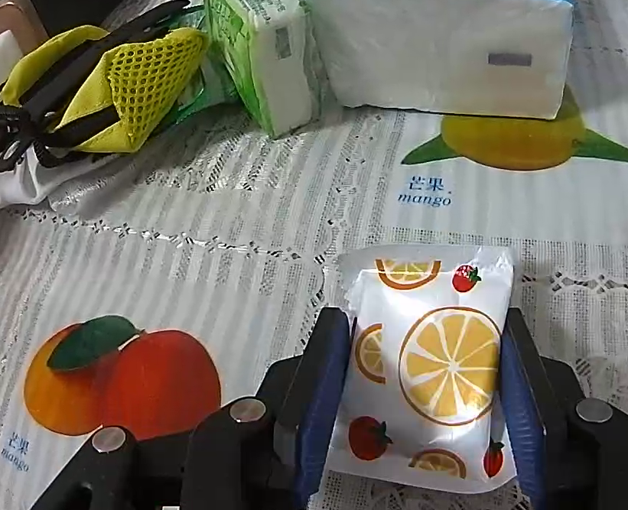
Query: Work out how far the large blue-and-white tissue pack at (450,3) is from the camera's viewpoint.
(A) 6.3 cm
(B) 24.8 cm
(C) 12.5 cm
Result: C
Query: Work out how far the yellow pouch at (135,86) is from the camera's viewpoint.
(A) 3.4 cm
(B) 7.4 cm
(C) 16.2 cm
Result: C
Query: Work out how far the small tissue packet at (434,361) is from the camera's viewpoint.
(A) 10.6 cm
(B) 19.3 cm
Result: A
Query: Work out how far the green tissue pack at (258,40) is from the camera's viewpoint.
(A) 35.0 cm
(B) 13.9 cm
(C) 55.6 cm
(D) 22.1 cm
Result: B
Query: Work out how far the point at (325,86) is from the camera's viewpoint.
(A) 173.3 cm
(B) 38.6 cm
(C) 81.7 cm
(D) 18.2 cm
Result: D
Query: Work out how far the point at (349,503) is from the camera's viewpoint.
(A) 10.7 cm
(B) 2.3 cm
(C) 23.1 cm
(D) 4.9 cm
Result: A
